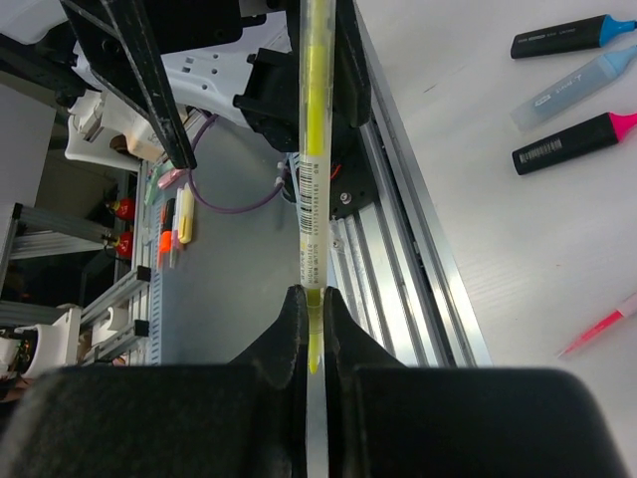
* **point-to-point distance the surface at (243,317)–the surface at (73,311):** 502 millimeters
* **Euclidean distance the surface at (85,421) to the surface at (596,299):** 337 millimeters
* **less depth (the surface at (438,32) vs the surface at (85,421)):** the surface at (85,421)
* **the surface at (243,317) depth from viewpoint:** 538 millimeters
* **farther one between the surface at (493,130) and the surface at (88,279):** the surface at (88,279)
* **the surface at (596,299) depth (from camera):** 284 millimeters
* **estimated depth of the surface at (73,311):** 814 millimeters
